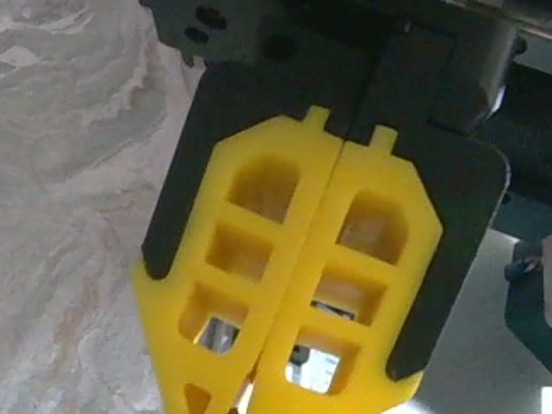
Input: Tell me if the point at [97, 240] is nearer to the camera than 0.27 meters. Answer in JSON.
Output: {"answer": false}
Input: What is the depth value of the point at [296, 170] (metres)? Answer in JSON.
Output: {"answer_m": 0.110}
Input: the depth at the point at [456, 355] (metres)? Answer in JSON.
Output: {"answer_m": 0.698}
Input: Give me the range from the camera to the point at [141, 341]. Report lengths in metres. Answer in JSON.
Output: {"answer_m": 0.453}
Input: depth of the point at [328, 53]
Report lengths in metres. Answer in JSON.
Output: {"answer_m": 0.113}
